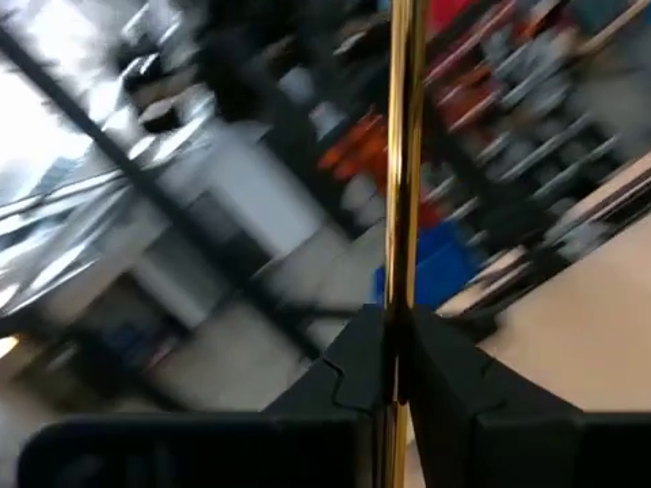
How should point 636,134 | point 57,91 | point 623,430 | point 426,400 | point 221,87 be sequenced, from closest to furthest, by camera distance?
point 623,430 → point 426,400 → point 221,87 → point 57,91 → point 636,134

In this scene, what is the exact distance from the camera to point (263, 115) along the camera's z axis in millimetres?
275

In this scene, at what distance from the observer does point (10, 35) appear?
1.887 ft

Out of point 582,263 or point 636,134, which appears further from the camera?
point 636,134

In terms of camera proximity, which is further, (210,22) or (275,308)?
(275,308)

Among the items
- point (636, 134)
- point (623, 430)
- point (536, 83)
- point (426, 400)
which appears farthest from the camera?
point (636, 134)

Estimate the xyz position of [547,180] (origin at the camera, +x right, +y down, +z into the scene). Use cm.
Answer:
(111.2, -31.5, 212.9)

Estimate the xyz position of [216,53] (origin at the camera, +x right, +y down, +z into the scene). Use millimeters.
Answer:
(-64, -112, 260)

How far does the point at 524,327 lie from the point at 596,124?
1853 mm

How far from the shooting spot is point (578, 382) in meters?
0.460

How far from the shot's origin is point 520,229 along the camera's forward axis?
0.579m

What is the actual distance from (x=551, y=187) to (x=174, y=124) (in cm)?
222.8

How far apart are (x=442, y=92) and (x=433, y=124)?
170.9cm

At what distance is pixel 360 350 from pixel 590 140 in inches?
93.67

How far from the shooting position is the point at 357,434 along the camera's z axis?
3.4 cm

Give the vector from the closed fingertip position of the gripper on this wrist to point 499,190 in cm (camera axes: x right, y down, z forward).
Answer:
(21.5, -9.0, 45.9)

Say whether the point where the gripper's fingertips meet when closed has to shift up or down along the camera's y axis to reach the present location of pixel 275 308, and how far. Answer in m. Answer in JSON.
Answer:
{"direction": "down", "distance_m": 0.078}

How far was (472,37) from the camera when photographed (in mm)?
1980

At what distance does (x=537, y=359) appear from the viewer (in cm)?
53.3

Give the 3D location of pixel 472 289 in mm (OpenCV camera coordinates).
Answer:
(262, 81, 763)

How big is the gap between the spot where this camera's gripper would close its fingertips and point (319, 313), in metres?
0.569

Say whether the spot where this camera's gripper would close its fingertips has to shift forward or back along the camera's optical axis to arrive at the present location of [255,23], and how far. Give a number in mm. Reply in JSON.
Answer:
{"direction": "forward", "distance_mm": 159}

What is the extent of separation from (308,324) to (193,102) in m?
0.501

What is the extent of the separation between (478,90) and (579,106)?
477 mm

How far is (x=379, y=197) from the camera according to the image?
286.9 cm

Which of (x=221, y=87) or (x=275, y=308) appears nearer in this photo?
(x=221, y=87)

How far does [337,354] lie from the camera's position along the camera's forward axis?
0.248 ft
